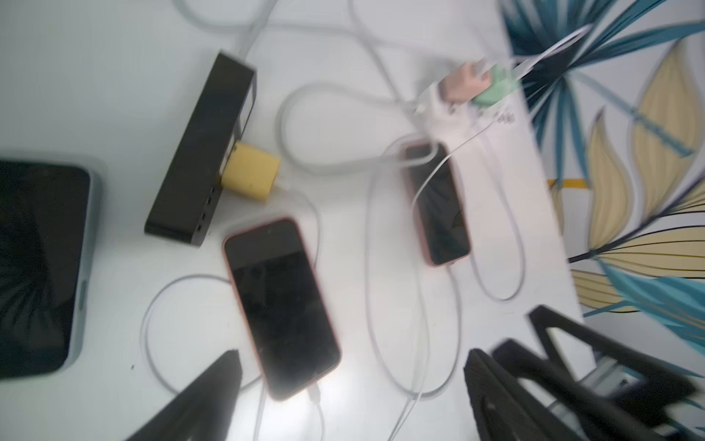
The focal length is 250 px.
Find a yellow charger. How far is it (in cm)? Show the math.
Location: (250, 170)
Endpoints: (241, 194), (259, 149)
Apparent span = √((259 − 241)² + (194 − 149)²) = 48 px
Physical span ≈ 4.3 cm
Distance = focal length × physical span / apparent span = 250 × 4.3 / 48 = 22.4 cm
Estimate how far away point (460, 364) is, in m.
0.31
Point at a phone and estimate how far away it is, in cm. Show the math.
Location: (273, 278)
Endpoints: (246, 320), (321, 296)
Apparent span = √((321 − 246)² + (320 − 296)²) = 79 px
Physical span ≈ 7.1 cm
Distance = focal length × physical span / apparent span = 250 × 7.1 / 79 = 22.5 cm
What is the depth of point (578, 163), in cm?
42.1
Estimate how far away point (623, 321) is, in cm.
41.0
